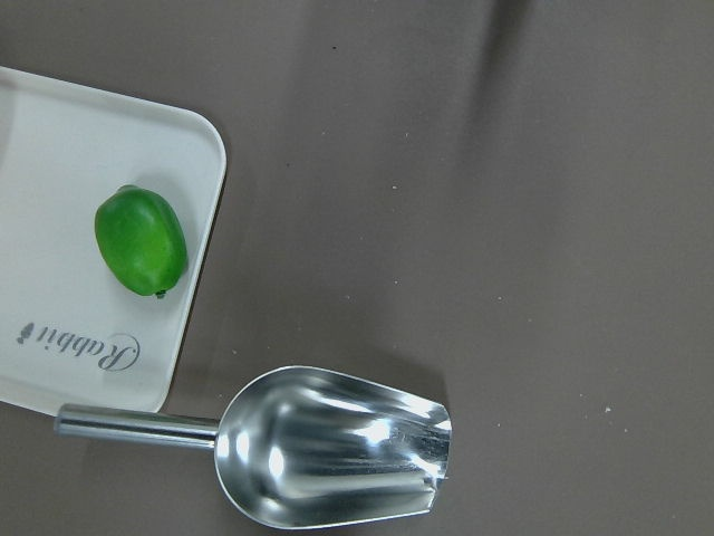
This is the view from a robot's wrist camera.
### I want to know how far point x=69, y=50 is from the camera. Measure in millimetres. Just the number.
363

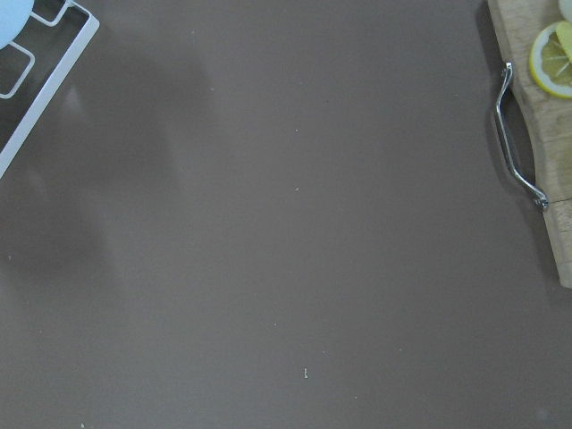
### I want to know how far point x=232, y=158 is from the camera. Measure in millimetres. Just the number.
338

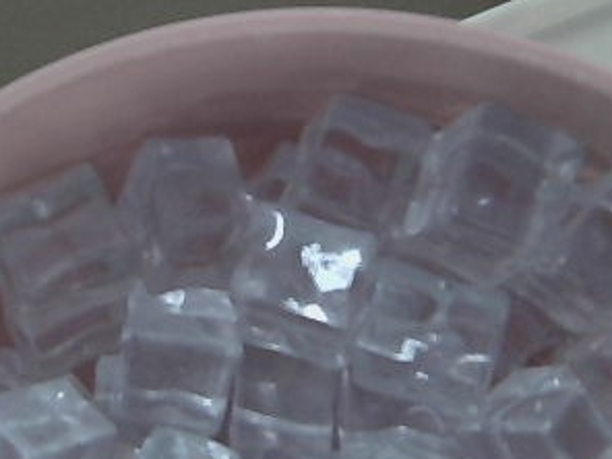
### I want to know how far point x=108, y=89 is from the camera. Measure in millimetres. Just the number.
149

